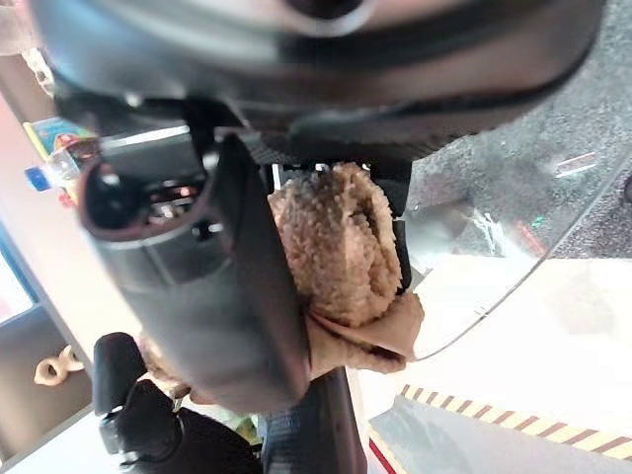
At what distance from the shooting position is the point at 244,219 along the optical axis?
62 mm

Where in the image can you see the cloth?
(341,248)

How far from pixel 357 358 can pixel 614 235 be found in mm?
680

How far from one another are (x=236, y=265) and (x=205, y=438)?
158 millimetres

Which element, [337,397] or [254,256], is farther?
[337,397]

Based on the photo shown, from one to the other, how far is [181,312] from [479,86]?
7.1 cm

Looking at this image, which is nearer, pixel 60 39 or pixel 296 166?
pixel 60 39

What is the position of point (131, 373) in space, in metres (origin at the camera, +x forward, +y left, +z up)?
(0.164, 0.101, -0.071)

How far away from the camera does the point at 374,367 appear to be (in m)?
0.104

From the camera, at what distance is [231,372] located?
82 millimetres

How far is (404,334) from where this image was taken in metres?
0.103

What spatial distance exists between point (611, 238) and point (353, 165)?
0.690 meters

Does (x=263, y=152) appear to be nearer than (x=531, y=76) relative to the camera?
No

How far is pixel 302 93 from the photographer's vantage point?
4.8 cm

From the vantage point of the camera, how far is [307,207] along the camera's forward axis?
0.328 ft

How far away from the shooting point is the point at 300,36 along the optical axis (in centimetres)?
4.1

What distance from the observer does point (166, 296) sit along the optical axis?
61 mm

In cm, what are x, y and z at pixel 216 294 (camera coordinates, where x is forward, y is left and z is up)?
(6.3, 2.1, -1.1)
